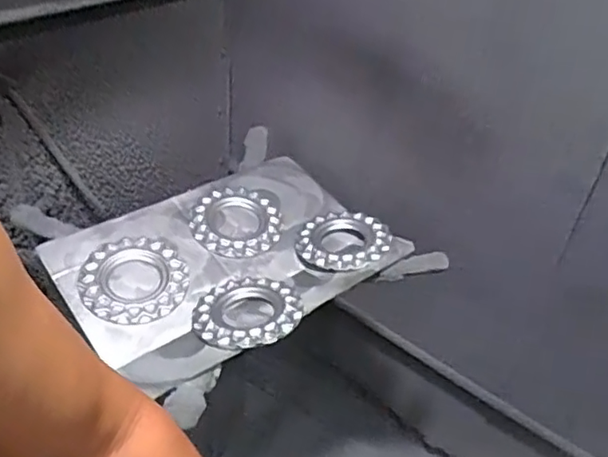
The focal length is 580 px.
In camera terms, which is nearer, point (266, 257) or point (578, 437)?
point (266, 257)

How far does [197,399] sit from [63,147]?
62.4 cm

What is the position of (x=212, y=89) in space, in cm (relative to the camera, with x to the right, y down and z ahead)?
(-22.9, -34.7, 145.8)

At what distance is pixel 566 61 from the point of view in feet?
2.72

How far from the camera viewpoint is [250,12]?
1.29 m

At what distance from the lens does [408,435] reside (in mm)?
1573

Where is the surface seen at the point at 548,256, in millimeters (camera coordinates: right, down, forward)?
(484, 56, 1151)

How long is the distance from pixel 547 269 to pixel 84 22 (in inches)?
40.52

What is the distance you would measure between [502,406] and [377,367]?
340 mm

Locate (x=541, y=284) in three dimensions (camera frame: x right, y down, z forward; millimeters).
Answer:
(488, 114, 1195)

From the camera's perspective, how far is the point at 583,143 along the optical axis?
0.94m

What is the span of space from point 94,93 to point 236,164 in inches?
17.46

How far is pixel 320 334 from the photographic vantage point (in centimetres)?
160.3

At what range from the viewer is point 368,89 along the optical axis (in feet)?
3.98

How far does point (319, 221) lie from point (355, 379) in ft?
2.21

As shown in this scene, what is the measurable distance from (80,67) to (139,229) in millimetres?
369

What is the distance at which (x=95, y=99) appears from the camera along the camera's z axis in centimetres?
116.5

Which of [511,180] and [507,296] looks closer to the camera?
[511,180]

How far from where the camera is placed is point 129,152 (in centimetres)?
129.2

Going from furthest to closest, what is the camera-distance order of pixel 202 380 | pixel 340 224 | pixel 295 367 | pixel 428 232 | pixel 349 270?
pixel 295 367 → pixel 428 232 → pixel 340 224 → pixel 349 270 → pixel 202 380

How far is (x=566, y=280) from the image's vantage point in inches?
45.27

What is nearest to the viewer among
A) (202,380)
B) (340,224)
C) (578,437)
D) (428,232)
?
(202,380)

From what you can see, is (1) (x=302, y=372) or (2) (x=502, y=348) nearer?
(2) (x=502, y=348)
